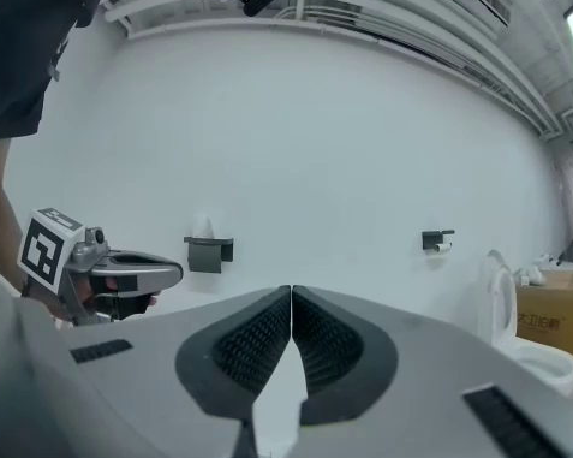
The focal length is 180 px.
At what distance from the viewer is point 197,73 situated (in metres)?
0.79

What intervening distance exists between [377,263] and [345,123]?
76.7cm

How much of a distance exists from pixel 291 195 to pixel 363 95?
2.652 ft

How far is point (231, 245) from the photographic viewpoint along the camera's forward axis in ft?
2.47

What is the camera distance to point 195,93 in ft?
2.59

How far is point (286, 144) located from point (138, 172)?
773 mm

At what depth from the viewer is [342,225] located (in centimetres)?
82.7

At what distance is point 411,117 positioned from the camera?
900 mm

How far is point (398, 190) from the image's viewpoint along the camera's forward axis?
33.89 inches

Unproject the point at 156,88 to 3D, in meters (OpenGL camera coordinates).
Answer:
(-0.817, 0.826, -0.768)

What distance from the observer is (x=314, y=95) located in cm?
84.9

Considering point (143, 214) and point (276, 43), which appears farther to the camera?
point (276, 43)

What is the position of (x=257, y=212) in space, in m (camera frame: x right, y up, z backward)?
(-0.128, 0.073, -0.794)

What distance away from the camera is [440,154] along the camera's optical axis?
903 millimetres

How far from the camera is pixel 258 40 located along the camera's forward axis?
84.0 centimetres

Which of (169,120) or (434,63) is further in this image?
(434,63)

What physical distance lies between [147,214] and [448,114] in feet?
6.96

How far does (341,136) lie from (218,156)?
0.65m

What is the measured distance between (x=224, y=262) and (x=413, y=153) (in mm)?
1203

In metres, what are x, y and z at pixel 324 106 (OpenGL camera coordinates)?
(0.214, 0.680, -0.851)
